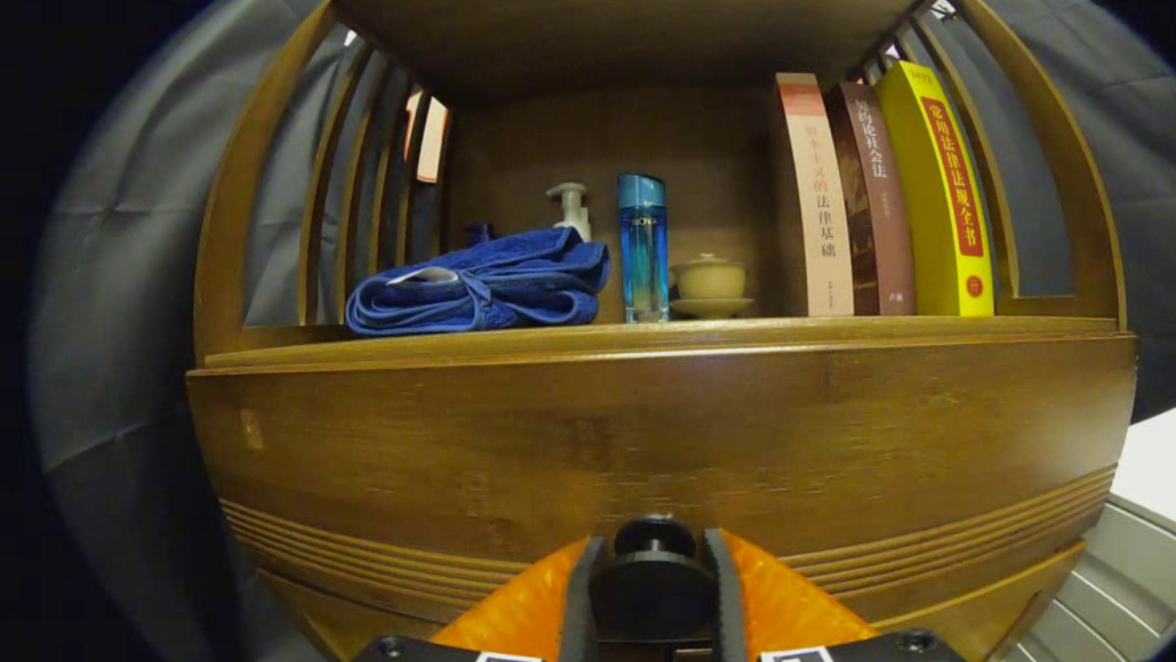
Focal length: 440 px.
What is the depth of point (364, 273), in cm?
35.2
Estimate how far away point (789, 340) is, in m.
0.152
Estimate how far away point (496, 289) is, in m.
0.265
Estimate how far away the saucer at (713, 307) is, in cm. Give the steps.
Physical size ≈ 8.2 cm
Edge pixels: (670, 309), (747, 307)
Size in the image = sqrt((747 - 670)^2 + (309 - 307)^2) = 77 px
Distance from the camera = focal length * physical size / size in the image = 440 * 8.2 / 77 = 46.9 cm
